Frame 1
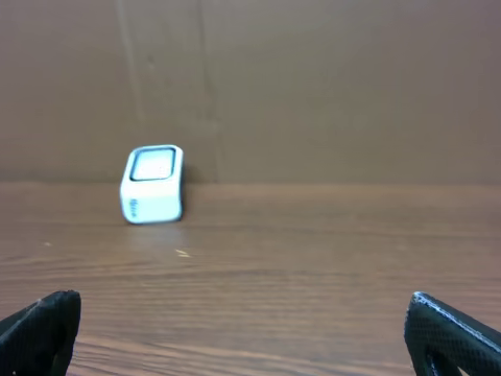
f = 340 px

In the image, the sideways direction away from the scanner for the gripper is right.
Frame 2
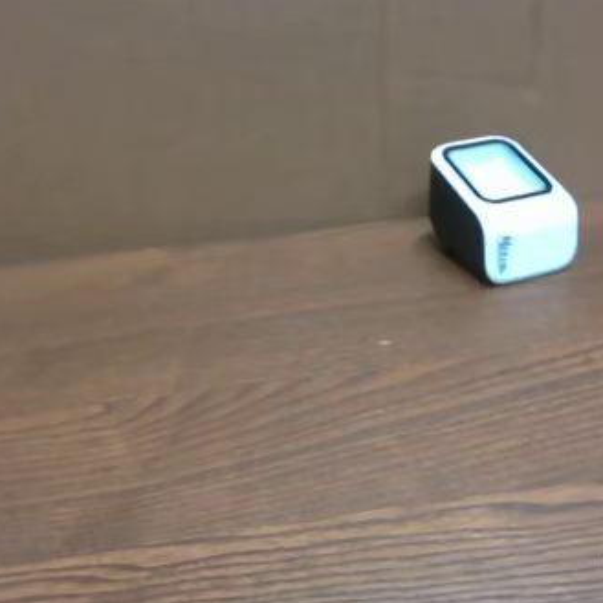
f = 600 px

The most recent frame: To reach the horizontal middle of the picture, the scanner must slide left.
